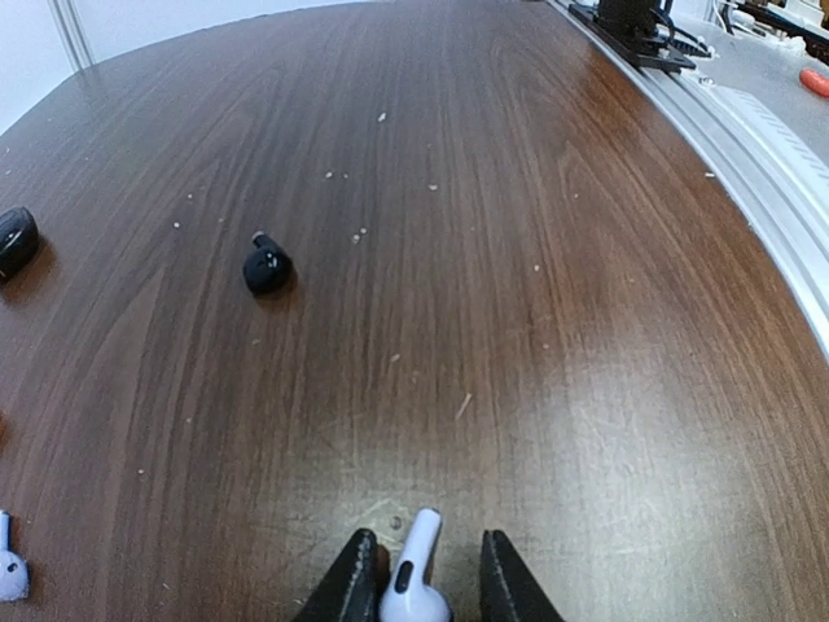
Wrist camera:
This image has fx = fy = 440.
Question: When the black earbud located at x=268, y=266 is pulled away from the pale earbud located at x=409, y=601, which side of the black earbud located at x=268, y=266 goes last, right or left?
Answer: Right

Question: After rotating the image 360 degrees, does the black earbud located at x=268, y=266 appear to the left of the pale earbud located at x=409, y=601?
Answer: Yes

Question: Towing the pale earbud located at x=409, y=601 and the black earbud located at x=268, y=266 away from the lens together, is the pale earbud located at x=409, y=601 the trailing one?
Answer: Yes

Question: If the black earbud located at x=268, y=266 and the pale earbud located at x=409, y=601 swapped places, would the black earbud located at x=268, y=266 end up farther from the camera than it is now?
Answer: No

